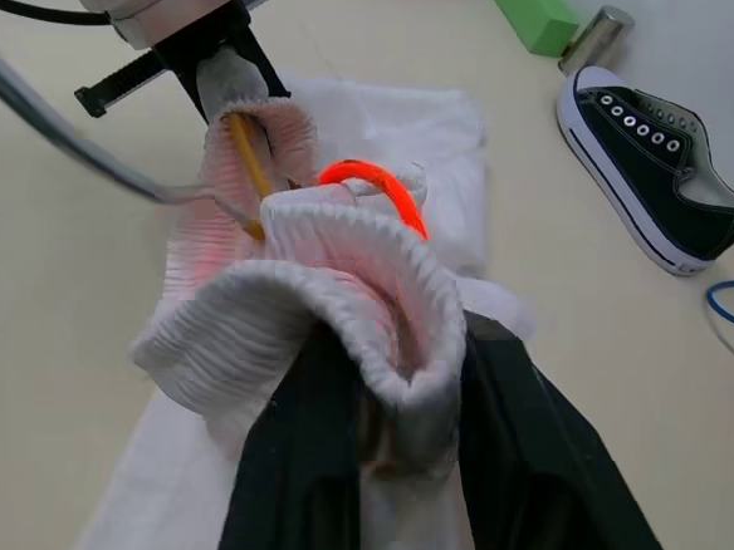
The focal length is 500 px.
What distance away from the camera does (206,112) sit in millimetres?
219

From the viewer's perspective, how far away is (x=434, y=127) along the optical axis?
0.43m

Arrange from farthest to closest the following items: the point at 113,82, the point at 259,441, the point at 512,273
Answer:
the point at 512,273
the point at 113,82
the point at 259,441

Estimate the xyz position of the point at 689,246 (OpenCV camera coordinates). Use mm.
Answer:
(284, -25, 444)

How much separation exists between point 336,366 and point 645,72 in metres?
0.70

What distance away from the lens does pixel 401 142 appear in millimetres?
406

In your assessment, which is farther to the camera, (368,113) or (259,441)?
(368,113)

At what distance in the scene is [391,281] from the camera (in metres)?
0.08

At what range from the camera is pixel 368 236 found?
7.9 cm

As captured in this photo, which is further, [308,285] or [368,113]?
[368,113]

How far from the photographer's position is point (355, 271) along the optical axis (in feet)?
0.27

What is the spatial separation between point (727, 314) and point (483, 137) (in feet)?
0.83

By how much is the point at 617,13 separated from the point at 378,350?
697 millimetres

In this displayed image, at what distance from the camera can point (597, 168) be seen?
20.09 inches

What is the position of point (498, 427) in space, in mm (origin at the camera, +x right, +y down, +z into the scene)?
(16, 19, 61)

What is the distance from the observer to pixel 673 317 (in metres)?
0.43

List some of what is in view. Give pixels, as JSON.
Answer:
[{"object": "neon-orange drawstring", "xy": [392, 188]}, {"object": "wire hanger", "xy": [249, 155]}]

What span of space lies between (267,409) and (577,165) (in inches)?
21.05
